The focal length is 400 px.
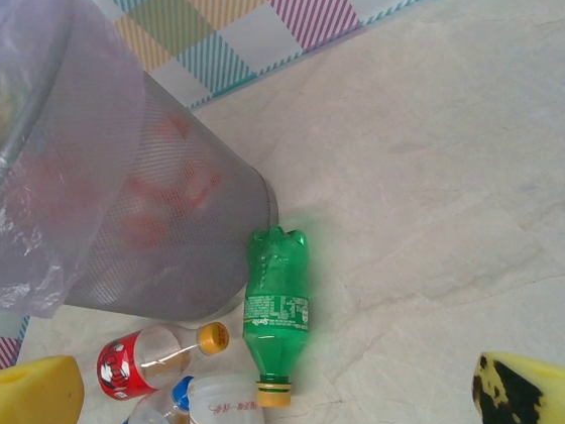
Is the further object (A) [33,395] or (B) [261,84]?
(B) [261,84]

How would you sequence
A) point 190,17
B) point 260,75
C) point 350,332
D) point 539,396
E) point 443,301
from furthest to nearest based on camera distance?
point 260,75 > point 190,17 > point 350,332 > point 443,301 > point 539,396

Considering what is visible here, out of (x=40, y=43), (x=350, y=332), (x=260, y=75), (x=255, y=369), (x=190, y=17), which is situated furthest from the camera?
(x=260, y=75)

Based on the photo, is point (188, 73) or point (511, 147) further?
point (188, 73)

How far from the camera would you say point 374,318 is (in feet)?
1.149

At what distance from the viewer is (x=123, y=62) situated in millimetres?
300

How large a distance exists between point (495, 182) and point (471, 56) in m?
0.145

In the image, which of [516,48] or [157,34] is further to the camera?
[157,34]

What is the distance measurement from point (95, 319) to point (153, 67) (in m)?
0.399

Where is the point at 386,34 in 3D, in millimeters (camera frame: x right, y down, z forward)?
(124, -210, 479)

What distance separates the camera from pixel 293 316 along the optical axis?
0.346 m

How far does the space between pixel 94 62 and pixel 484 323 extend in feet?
1.114

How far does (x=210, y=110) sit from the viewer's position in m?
0.631

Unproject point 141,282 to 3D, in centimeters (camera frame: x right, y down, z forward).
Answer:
(-11.9, 5.9, 32.9)

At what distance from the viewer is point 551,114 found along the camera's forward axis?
33.7 cm

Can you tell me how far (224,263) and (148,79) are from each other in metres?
0.181

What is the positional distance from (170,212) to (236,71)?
1.192 ft

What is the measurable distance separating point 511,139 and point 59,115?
351mm

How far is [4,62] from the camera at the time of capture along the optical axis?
0.221 metres

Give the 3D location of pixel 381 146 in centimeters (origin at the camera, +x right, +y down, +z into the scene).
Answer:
(10.3, -6.8, 41.9)

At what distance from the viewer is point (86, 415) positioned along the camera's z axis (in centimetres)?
51.0

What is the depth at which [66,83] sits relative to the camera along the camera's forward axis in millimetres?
242

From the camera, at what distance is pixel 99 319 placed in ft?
1.896
